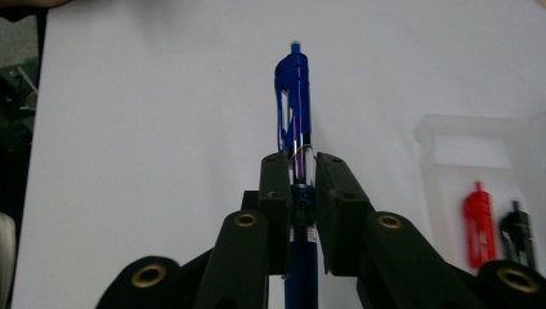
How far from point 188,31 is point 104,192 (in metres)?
0.18

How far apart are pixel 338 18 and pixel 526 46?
7.08 inches

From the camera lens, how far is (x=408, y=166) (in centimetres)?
20.6

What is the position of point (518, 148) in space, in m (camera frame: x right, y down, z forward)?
(0.186, -0.004, 0.211)

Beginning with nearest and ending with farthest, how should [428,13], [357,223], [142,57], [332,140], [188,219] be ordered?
[357,223] < [188,219] < [332,140] < [142,57] < [428,13]

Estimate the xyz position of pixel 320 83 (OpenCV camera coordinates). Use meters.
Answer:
(0.042, -0.063, 0.248)

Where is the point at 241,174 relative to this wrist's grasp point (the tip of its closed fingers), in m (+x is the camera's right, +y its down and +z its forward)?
(-0.032, 0.008, 0.093)

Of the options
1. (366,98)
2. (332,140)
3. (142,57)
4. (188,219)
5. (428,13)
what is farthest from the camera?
(428,13)

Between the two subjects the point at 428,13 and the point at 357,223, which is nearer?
the point at 357,223

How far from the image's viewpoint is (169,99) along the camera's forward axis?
0.24 m

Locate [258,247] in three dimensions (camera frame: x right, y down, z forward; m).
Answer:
(-0.003, 0.020, 0.059)

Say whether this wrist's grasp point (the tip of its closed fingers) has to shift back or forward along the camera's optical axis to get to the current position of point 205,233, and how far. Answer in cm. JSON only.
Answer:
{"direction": "forward", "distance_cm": 7.2}

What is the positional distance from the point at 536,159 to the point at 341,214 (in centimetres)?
22.5

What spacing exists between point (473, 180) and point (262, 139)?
0.16m

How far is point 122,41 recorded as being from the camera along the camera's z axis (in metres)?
0.28

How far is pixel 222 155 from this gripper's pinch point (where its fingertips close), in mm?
112

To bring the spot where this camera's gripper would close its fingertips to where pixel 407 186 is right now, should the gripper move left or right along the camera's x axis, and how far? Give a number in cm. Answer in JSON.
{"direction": "right", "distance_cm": 8.7}

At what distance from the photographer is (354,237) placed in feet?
0.23

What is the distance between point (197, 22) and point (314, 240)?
27.9 centimetres

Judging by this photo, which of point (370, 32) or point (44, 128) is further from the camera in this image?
point (370, 32)

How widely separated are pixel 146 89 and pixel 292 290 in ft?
0.73

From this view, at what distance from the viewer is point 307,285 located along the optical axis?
87mm

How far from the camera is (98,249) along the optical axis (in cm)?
18.1

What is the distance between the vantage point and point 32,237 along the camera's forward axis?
18.5cm

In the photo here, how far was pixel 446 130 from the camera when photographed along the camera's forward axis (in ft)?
0.72

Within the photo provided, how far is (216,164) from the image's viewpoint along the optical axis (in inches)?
8.26
